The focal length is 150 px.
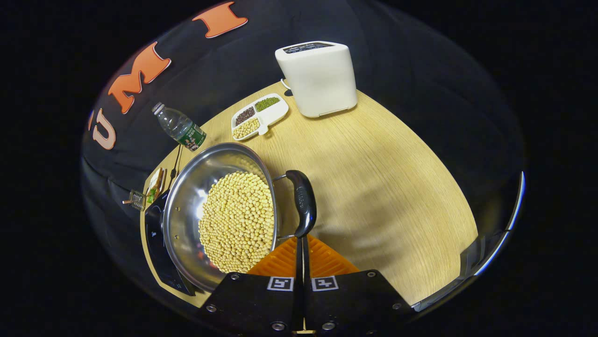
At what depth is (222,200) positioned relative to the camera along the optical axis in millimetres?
243

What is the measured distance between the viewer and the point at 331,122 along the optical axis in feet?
0.876

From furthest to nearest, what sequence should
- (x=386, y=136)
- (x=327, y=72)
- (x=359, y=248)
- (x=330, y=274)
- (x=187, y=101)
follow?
(x=187, y=101)
(x=386, y=136)
(x=327, y=72)
(x=359, y=248)
(x=330, y=274)

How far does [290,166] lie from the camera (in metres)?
0.246

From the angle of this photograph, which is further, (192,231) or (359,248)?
(192,231)

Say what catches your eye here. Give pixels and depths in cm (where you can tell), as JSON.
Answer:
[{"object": "black induction cooktop", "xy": [154, 236]}, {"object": "wooden table", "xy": [373, 187], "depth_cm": 18.6}, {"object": "white boxy appliance", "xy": [317, 77], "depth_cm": 19.3}, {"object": "water bottle", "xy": [180, 127]}, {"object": "steel pot", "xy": [186, 201], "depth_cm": 24.8}]

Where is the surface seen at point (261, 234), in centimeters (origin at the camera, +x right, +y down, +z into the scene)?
(-5.4, 10.0, 19.1)

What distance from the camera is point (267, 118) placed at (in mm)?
314

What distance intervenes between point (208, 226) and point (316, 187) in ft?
0.714

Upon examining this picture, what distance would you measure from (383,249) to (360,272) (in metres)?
0.114

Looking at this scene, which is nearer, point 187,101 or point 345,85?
point 345,85

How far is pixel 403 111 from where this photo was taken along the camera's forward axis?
1.752 feet

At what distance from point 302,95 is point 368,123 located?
0.132m

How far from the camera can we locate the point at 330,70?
181 millimetres

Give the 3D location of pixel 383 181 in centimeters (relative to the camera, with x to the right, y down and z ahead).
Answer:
(11.8, 1.4, 18.5)

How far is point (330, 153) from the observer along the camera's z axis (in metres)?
0.235

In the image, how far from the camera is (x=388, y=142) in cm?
20.9

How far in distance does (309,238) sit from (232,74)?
0.628 m
